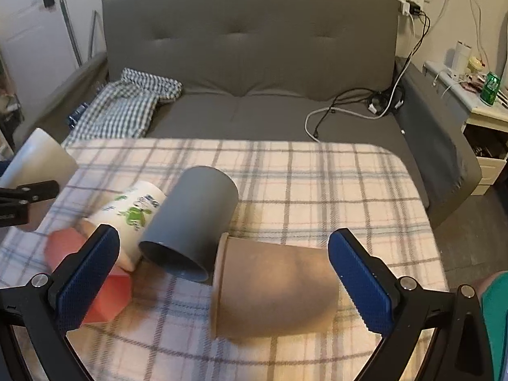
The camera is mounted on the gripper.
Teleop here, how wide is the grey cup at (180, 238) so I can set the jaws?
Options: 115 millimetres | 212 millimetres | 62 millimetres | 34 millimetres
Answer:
62 millimetres
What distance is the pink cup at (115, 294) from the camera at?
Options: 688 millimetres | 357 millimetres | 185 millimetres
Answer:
185 millimetres
